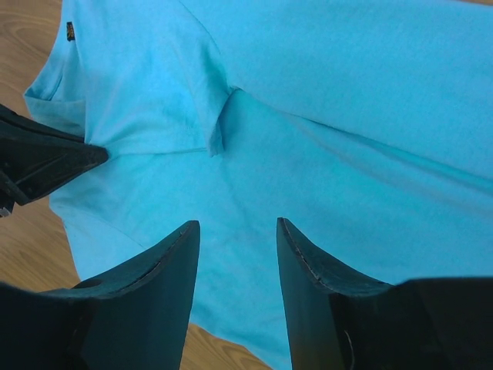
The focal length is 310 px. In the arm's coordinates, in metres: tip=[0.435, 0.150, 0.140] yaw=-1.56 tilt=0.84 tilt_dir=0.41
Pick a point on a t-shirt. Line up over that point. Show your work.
T-shirt: at (334, 116)
Going straight down, the gripper lands at: (294, 196)
Offset right in the picture ~ 0.033 m
Offset up in the picture ~ 0.061 m
Picture right, in the arm's axes = (cos(yaw), sin(yaw)) = (cos(-1.56), sin(-1.56)) = (0.011, -1.000)
Picture up, in the arm's axes = (-sin(yaw), cos(yaw)) = (1.000, 0.011)
Move = offset right * picture right + offset up * picture up = 0.033 * (0.011, -1.000) + 0.061 * (1.000, 0.011) = (0.061, -0.032) m
Target = tip + move = (0.435, 0.150) + (0.061, -0.032) = (0.496, 0.118) m
Distance to move = sqrt(0.061**2 + (-0.032)**2) = 0.069 m
Lined up before the move (within 0.02 m)? 0.069 >= 0.02, so no
